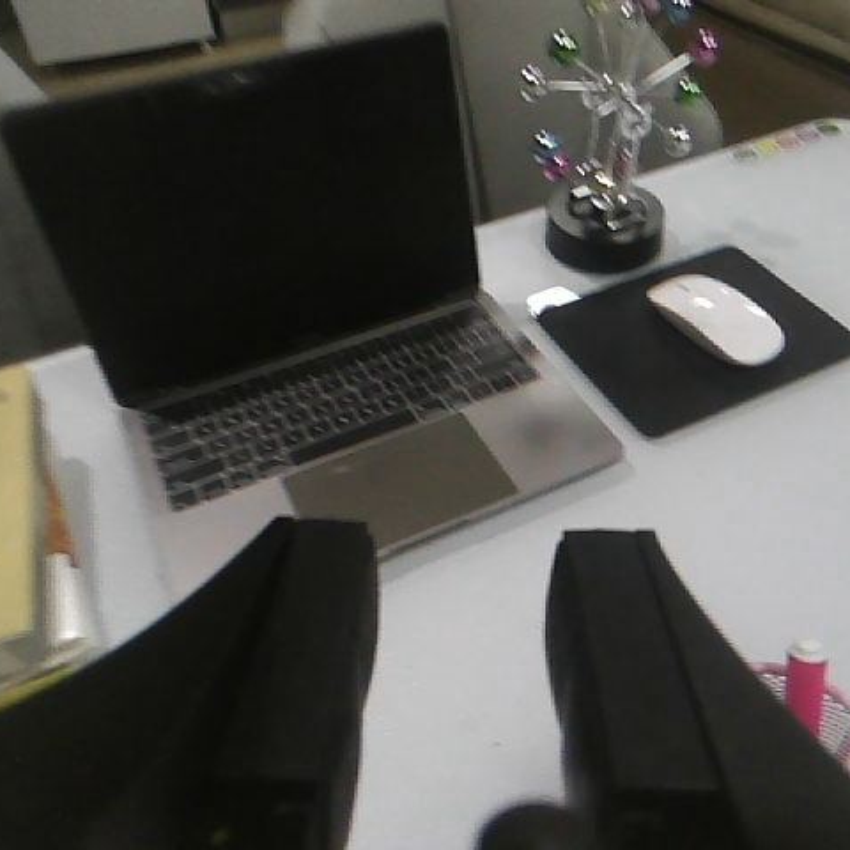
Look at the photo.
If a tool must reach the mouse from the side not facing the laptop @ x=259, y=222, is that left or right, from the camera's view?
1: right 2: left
1
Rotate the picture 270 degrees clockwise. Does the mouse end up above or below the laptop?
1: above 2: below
1
